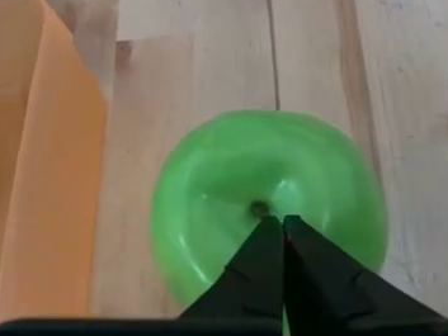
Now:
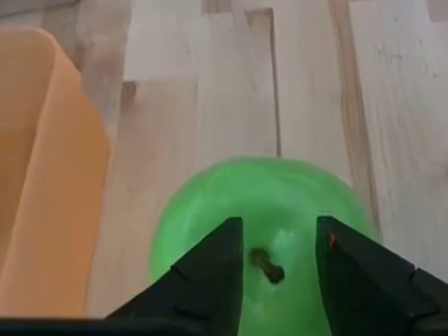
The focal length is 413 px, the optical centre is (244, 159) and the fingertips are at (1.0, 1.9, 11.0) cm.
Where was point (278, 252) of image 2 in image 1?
[278, 204]
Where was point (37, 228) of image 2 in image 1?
[36, 190]
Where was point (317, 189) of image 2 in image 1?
[318, 142]
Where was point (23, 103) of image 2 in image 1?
[16, 67]
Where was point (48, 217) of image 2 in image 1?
[47, 179]
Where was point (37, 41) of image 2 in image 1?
[25, 1]
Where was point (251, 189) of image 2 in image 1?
[252, 143]
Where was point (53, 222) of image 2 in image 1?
[53, 184]
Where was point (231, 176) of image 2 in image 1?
[231, 130]
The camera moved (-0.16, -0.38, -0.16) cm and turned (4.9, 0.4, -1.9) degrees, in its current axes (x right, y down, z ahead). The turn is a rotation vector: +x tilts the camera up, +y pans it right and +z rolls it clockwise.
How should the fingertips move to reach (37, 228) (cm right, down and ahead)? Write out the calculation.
Same point in image 1: (36, 190)
Lens distortion: small
Without the rotation = (36, 190) rotated by (-4.9, -0.4, 1.9) degrees = (29, 219)
Parallax in y = 219 - 228 = -9 px, too small to triangulate
Depth ≈ 14.3 cm
Right of the camera = (x - centre x) · depth / focal length = (37 - 244) · 14.3 / 413 = -7.2 cm
Down from the camera = (y - centre y) · depth / focal length = (228 - 159) · 14.3 / 413 = 2.4 cm
From the fingertips = (right, down, depth) - fingertips = (-7.2, 2.4, 14.3) - (1.0, 1.9, 11.0) = (-8.2, 0.5, 3.3) cm
Is that point where the fingertips would close? no
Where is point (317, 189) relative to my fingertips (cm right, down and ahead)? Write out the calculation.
Same point in image 1: (318, 142)
Lens distortion: small, but the shift is too small to rely on once the turn is undone
Depth ≈ 12.7 cm
Right of the camera = (x - centre x) · depth / focal length = (317 - 244) · 12.7 / 413 = 2.2 cm
Down from the camera = (y - centre y) · depth / focal length = (189 - 159) · 12.7 / 413 = 0.9 cm
From the fingertips = (right, down, depth) - fingertips = (2.2, 0.9, 12.7) - (1.0, 1.9, 11.0) = (1.2, -1.0, 1.7) cm
Is that point where the fingertips would close? no
